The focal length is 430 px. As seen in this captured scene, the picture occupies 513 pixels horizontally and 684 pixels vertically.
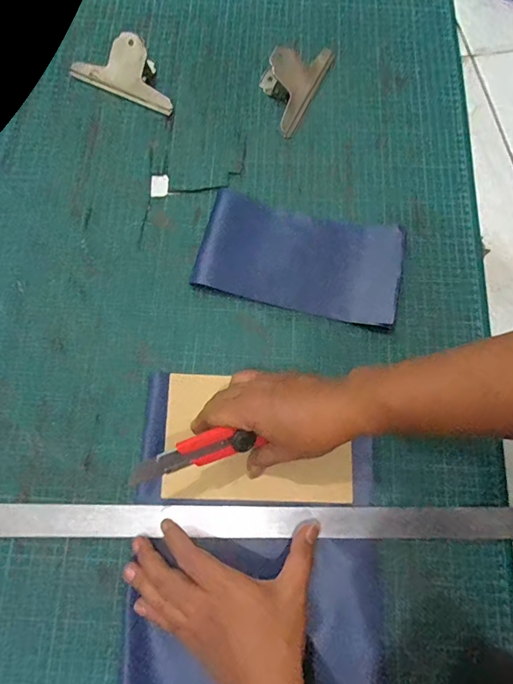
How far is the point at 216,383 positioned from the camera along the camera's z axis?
43.2 centimetres

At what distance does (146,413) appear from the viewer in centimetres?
43.4

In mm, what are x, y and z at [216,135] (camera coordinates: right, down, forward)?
(-48, -248, 515)

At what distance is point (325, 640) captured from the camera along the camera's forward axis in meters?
0.379

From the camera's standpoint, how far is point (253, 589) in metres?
0.345

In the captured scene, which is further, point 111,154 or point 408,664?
point 111,154

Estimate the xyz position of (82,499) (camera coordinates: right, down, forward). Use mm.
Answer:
(-166, 150, 408)

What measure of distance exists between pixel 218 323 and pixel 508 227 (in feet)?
1.152

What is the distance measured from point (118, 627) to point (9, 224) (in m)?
0.430

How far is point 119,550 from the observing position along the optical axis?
39.6 cm

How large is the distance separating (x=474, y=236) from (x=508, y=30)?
31.4 cm

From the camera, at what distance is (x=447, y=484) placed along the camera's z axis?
0.414m

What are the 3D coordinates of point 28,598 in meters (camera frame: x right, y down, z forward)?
(-0.205, 0.231, 0.387)

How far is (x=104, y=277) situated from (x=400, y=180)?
0.360m

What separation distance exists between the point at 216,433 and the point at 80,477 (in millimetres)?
154

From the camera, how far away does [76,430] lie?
43.2 centimetres

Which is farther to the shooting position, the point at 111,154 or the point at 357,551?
the point at 111,154

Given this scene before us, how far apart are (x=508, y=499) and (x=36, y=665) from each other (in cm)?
45.5

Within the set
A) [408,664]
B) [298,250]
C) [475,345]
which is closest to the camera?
[475,345]

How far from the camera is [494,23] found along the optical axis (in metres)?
0.569

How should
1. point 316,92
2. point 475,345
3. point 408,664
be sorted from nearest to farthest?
point 475,345
point 408,664
point 316,92

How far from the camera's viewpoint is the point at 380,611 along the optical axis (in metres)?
0.390
